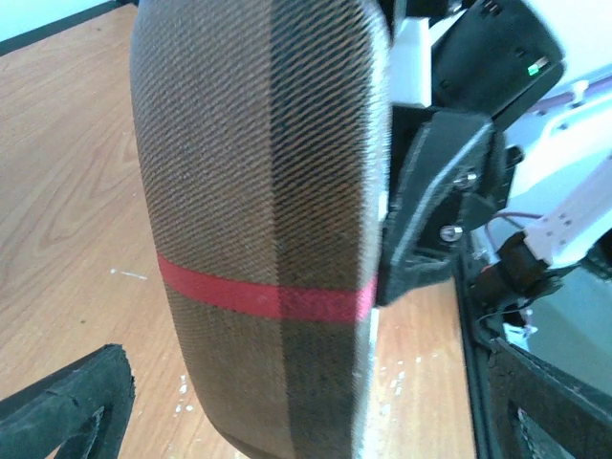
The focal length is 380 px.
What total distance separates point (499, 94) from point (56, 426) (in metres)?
0.224

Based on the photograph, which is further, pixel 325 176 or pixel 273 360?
pixel 273 360

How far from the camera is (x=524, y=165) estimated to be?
25.9 cm

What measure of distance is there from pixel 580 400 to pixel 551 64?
185 millimetres

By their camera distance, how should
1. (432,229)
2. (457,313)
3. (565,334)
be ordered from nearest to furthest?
(432,229) < (457,313) < (565,334)

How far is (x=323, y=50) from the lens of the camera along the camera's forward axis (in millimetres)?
64

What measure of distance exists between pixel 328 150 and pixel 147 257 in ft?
1.163

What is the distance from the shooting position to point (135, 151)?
0.459 m

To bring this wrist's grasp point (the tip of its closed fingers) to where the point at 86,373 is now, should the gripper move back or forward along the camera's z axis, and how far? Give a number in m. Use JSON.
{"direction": "back", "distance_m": 0.018}

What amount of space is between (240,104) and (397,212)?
0.051m

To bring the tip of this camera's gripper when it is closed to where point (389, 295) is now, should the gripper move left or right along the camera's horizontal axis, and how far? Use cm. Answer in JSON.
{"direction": "right", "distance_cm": 2.1}

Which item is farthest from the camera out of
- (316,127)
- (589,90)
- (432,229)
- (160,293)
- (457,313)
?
(457,313)

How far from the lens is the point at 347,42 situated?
6.3 centimetres

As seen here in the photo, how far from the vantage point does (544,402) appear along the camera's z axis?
71mm

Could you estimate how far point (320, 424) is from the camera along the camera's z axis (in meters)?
0.098

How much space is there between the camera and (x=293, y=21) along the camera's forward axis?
0.206 ft

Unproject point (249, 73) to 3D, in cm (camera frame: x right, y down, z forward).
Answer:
(-1.0, -2.8, 6.7)

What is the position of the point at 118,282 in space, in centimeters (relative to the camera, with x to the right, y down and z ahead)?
(-17.5, 4.9, 35.2)

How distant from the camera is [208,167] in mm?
79

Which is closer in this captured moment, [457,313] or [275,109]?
[275,109]

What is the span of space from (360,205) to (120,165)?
431 mm

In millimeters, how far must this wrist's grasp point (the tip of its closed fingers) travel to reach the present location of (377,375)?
364

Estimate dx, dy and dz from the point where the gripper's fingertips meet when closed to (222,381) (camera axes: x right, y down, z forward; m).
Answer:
(-0.024, 0.007, 0.008)

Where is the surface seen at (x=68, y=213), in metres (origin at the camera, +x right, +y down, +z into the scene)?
(-0.233, -0.017, 0.369)

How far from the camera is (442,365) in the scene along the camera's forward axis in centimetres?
48.3

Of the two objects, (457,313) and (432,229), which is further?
(457,313)

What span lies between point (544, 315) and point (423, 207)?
0.705 m
